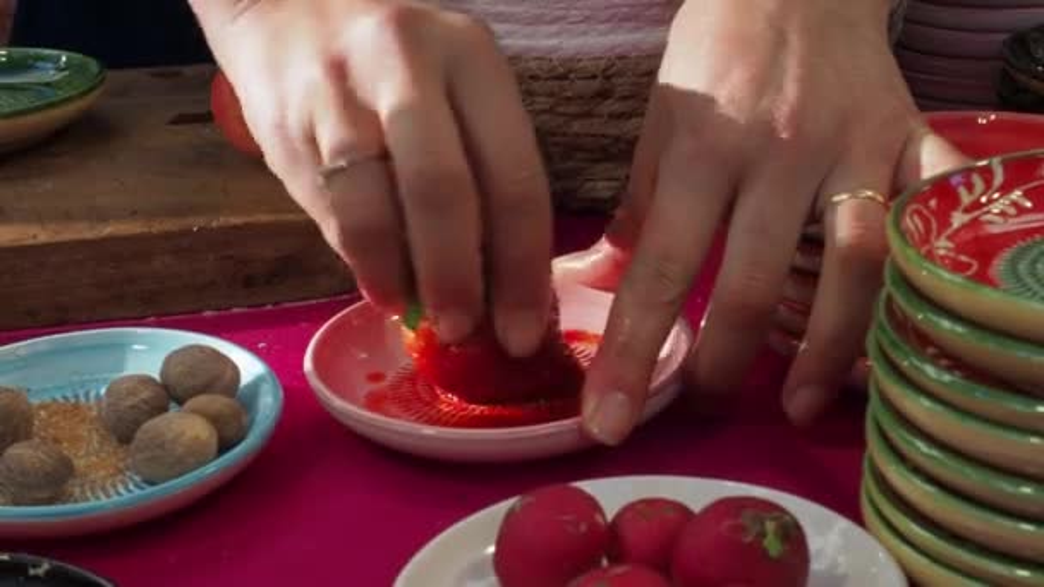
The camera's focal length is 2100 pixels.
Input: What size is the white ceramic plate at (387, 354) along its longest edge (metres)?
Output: about 0.110 m
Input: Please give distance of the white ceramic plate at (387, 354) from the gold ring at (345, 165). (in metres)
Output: about 0.124 m
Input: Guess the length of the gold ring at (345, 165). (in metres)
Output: about 0.020 m
